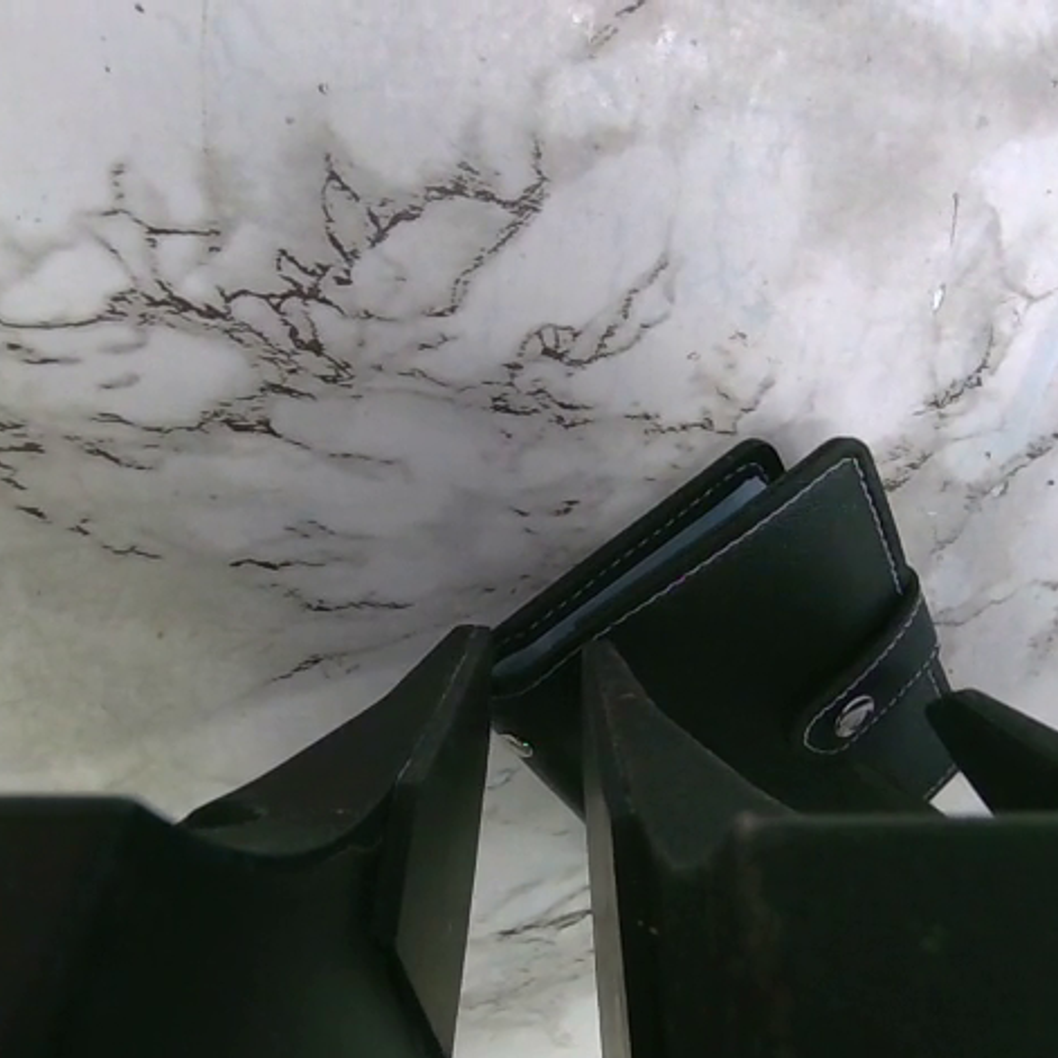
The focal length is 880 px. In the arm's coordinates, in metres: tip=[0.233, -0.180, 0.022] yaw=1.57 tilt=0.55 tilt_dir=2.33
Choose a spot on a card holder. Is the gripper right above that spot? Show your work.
Card holder: pixel (762, 600)
Spot straight below the gripper: (527, 660)
Gap right in the image ~ 0.042 m
Gap up in the image ~ 0.005 m
Image right, in the arm's axes = (cos(yaw), sin(yaw)) = (cos(1.57), sin(1.57)) = (0.001, 1.000)
Image up, in the arm's axes = (-sin(yaw), cos(yaw)) = (-1.000, 0.001)
Move = gap right * image right + gap up * image up = 0.042 * (0.001, 1.000) + 0.005 * (-1.000, 0.001) = (-0.005, 0.042) m
New position = tip + move = (0.233, -0.180) + (-0.005, 0.042) = (0.228, -0.138) m
Distance to move = sqrt((-0.005)**2 + 0.042**2) = 0.042 m
Lined up (within 0.02 m)? 0.042 >= 0.02, so no
